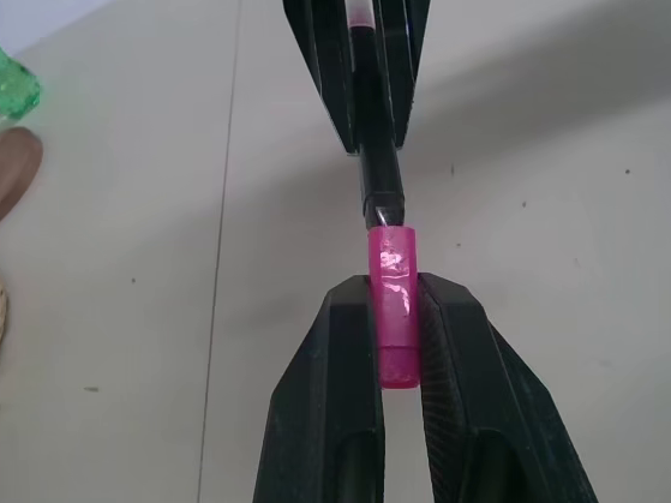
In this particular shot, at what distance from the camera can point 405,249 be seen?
9.8 centimetres

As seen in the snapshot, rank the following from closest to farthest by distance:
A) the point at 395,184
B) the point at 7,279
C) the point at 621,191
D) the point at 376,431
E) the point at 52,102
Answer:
1. the point at 376,431
2. the point at 395,184
3. the point at 621,191
4. the point at 7,279
5. the point at 52,102

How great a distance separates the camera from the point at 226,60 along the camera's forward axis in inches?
17.38

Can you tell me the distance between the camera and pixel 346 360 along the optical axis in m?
0.07

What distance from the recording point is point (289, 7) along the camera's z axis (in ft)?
0.39

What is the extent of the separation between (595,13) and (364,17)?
0.23 m

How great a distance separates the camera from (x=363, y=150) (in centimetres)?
11.5

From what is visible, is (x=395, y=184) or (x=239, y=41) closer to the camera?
(x=395, y=184)

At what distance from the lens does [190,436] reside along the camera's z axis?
267 mm

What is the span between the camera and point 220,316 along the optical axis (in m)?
0.30

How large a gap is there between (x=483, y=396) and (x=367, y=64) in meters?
0.09

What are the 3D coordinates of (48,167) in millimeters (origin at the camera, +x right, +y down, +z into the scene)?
(-306, -90, 509)

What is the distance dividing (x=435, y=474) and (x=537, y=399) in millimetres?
21

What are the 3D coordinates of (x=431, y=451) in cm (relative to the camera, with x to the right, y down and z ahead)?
(1.5, 3.2, 7.5)

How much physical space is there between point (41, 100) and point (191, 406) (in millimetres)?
530

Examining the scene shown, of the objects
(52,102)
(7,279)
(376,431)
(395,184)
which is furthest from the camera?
(52,102)

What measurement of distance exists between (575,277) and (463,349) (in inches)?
6.59

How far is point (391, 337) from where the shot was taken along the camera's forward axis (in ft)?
0.30

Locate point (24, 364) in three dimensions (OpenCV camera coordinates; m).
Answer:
(-0.238, 0.087, 0.366)

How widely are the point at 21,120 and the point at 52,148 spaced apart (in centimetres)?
13.3

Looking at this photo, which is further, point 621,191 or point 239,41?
point 239,41

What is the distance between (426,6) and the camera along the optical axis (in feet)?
0.38

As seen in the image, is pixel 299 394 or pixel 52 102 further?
pixel 52 102
